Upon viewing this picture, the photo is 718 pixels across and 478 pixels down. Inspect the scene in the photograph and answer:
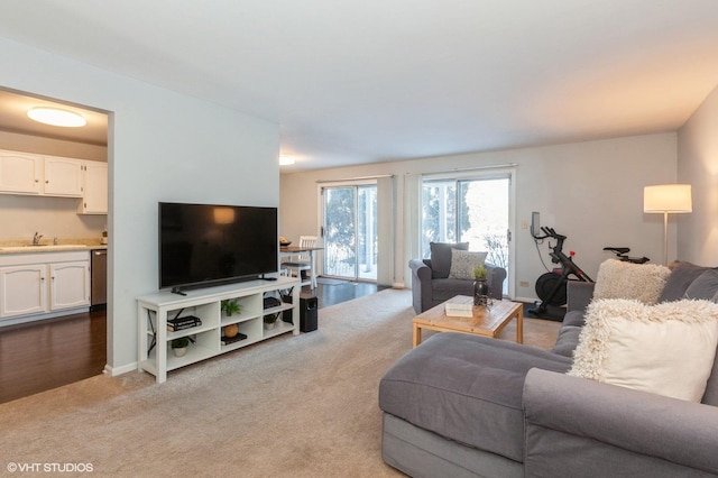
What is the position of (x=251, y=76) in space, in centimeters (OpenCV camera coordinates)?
(-86, -131, 287)

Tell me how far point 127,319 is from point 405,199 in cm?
481

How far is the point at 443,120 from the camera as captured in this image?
4043 millimetres

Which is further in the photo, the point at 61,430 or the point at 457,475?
the point at 61,430

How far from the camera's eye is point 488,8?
6.35 ft

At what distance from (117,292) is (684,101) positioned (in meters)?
5.32

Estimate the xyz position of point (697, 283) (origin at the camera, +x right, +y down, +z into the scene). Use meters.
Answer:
(1.82, 0.24, 1.92)

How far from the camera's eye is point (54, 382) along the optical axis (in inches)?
105

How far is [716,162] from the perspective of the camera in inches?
118

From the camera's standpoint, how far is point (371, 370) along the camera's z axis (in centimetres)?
289

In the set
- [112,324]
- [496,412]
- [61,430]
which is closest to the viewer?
[496,412]

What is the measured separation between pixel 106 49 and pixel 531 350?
3348 millimetres

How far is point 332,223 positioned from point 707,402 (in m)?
6.69

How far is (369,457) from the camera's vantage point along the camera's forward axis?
5.99 feet

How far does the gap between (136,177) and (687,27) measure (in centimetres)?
394

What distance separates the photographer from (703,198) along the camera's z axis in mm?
3336

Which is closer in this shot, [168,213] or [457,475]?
[457,475]

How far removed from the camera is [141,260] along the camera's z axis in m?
3.00

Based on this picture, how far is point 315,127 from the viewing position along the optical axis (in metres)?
4.36

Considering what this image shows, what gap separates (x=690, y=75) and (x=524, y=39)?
1.63 meters

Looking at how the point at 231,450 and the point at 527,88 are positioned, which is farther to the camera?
the point at 527,88

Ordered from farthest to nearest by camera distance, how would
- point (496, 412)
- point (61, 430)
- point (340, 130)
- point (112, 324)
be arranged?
point (340, 130) → point (112, 324) → point (61, 430) → point (496, 412)

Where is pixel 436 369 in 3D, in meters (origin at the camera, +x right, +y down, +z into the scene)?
(0.37, 0.62, 1.68)
